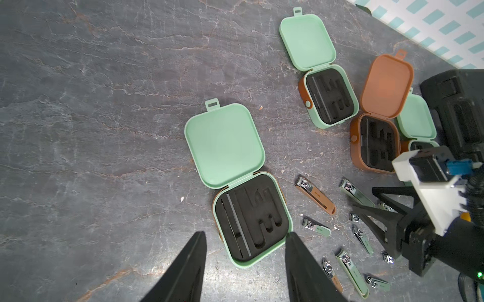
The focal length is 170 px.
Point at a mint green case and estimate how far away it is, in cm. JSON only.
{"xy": [222, 137], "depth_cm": 26.5}
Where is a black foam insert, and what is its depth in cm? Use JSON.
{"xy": [256, 199], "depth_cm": 26.4}
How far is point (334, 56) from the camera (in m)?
0.346
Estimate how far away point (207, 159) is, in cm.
25.4
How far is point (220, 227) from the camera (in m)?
0.236
